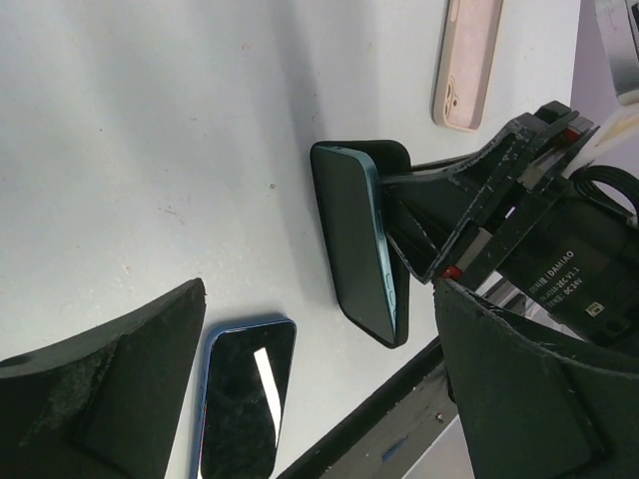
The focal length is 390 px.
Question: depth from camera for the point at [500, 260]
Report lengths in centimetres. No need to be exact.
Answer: 19 centimetres, roughly.

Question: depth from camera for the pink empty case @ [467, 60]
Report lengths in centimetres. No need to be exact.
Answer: 37 centimetres, roughly.

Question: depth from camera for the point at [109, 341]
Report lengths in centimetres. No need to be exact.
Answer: 9 centimetres, roughly.

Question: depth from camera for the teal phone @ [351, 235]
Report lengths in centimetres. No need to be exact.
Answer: 27 centimetres, roughly.

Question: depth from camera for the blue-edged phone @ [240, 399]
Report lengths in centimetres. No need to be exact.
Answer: 28 centimetres, roughly.

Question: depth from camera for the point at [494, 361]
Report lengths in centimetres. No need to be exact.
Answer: 10 centimetres, roughly.

